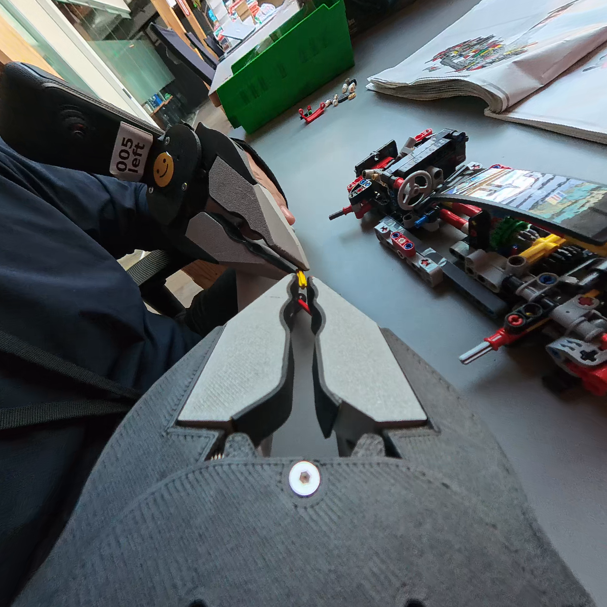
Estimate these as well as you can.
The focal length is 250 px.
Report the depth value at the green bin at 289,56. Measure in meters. It's about 0.486 m away.
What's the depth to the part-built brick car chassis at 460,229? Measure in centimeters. It's roughly 17.9 cm from the lens.
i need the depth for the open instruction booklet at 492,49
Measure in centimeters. It's 25.7 cm away.
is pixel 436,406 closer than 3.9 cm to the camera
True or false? False
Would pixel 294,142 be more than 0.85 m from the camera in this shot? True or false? False
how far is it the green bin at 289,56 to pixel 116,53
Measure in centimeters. Estimated: 663.7 cm.
